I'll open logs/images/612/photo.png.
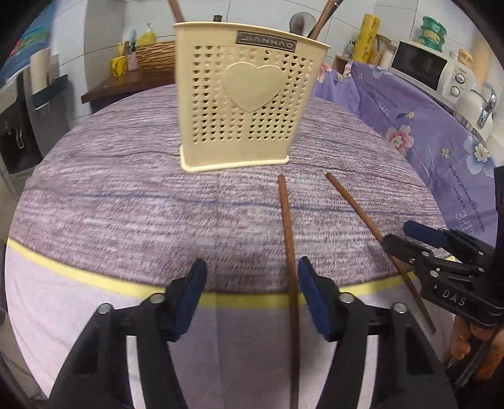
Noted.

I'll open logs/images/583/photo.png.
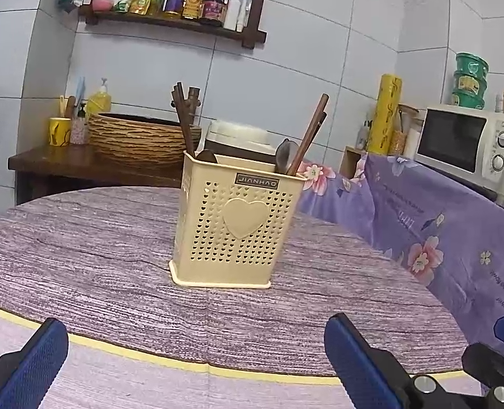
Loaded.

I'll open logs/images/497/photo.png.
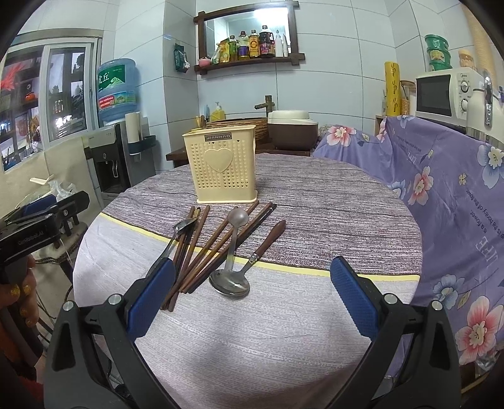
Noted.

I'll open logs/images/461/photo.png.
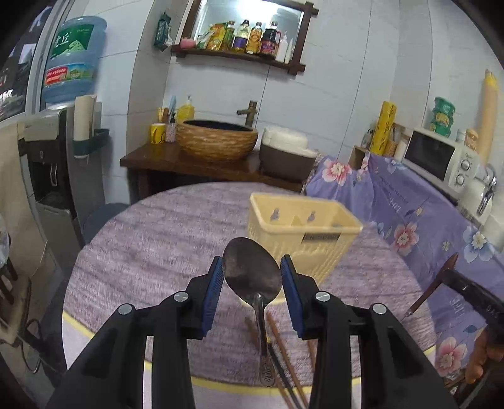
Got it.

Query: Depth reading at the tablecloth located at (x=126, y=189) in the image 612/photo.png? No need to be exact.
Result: approximately 17 centimeters
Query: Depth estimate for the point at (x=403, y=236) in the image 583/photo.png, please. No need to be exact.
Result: approximately 98 centimeters
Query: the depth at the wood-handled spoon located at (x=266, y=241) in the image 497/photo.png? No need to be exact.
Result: approximately 28 centimeters
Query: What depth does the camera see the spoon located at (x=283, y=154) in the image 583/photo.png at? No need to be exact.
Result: approximately 42 centimeters
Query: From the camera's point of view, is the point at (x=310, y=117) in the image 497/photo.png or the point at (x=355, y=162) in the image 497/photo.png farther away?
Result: the point at (x=310, y=117) in the image 497/photo.png
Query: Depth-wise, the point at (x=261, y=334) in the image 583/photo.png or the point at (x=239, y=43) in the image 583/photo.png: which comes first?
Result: the point at (x=261, y=334) in the image 583/photo.png
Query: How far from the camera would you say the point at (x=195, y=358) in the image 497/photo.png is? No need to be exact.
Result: approximately 13 centimeters
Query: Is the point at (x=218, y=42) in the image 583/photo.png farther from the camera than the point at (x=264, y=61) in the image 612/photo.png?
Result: yes
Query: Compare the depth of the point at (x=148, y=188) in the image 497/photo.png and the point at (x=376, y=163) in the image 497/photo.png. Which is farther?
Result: the point at (x=376, y=163) in the image 497/photo.png
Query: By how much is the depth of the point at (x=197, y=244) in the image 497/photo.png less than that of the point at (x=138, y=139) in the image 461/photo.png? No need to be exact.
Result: 50 centimeters
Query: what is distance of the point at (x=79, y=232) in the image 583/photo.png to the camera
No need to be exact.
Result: approximately 43 centimeters
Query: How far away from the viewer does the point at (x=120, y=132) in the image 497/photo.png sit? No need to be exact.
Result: approximately 81 centimeters
